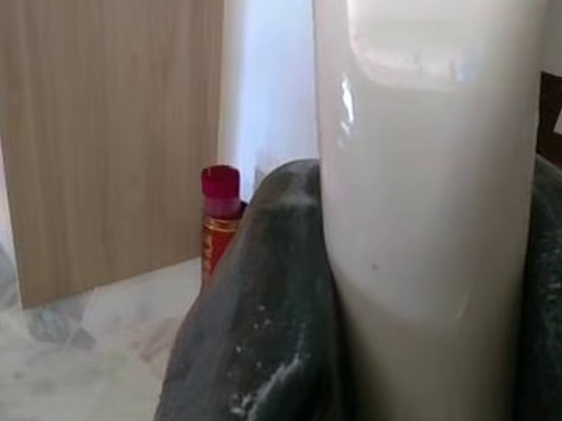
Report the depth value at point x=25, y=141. approx. 115.6 centimetres
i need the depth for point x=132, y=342 approx. 126.4 centimetres
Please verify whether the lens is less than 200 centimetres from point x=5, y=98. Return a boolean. true
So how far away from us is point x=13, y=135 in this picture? approx. 114.1 centimetres
